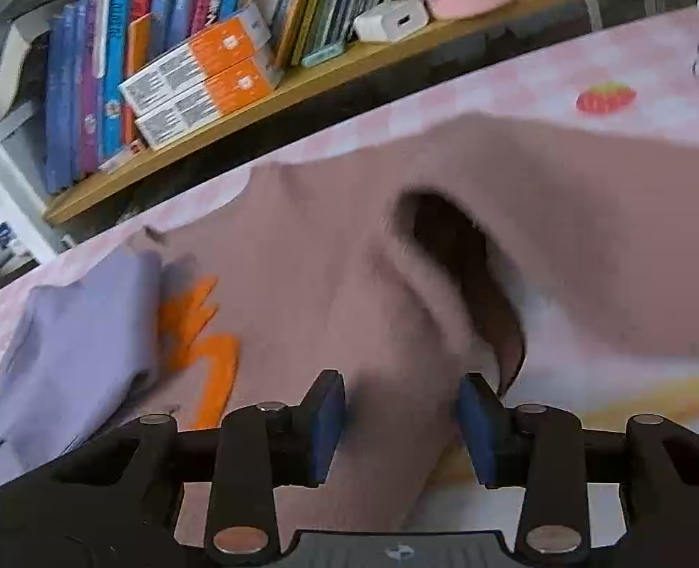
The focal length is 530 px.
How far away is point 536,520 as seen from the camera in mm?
61

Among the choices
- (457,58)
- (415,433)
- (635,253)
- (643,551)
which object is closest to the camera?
(643,551)

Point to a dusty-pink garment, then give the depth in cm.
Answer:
[628,241], 19.1 cm

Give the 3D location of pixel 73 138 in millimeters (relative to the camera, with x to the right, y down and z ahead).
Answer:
(-340, -172, 571)

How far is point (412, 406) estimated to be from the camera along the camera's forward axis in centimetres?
13.9

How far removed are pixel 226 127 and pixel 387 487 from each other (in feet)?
1.382

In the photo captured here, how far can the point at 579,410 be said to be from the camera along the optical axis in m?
0.154

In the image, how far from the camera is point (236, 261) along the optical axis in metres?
0.316

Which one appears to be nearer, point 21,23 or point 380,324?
point 380,324

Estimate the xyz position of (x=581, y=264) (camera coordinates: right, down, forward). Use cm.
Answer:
(8.8, -0.7, 19.0)

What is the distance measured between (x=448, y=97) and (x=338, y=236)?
0.555ft

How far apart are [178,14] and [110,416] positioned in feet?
1.330

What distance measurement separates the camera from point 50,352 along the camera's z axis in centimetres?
33.0

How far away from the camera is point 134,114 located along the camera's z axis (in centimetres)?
53.2

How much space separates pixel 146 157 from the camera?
20.39 inches

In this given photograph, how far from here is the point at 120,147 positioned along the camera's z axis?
0.555 m

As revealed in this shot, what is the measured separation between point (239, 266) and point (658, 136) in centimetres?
24.4

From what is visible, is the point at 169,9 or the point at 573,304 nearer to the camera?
the point at 573,304
